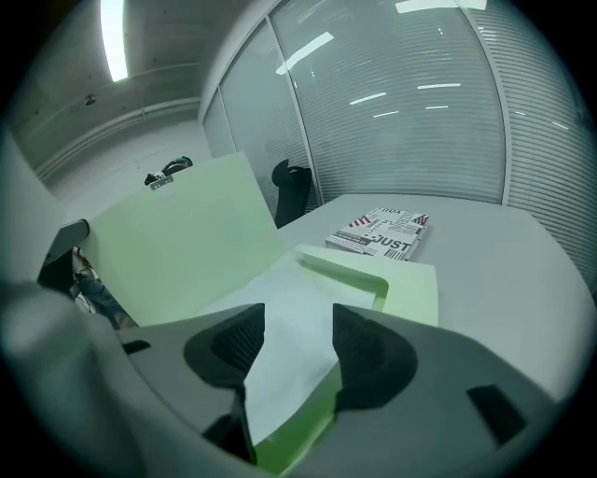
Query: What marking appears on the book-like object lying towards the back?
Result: Large printed letters reading "JUST"
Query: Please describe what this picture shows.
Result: A wide-angle view past two dark gripper fingers shows an open pale green box-like object with a white interior, with a printed book-like item behind it, in a room with glass partitions.
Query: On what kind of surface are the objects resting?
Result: A plain, light grey or white tabletop
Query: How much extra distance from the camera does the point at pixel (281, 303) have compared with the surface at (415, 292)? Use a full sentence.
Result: In this image, the point at pixel (281, 303) is behind the surface at (415, 292) by roughly 9.0 centimetres.
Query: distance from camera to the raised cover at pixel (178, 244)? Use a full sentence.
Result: The estimated depth of the raised cover at pixel (178, 244) from the camera is 18.7 centimetres.
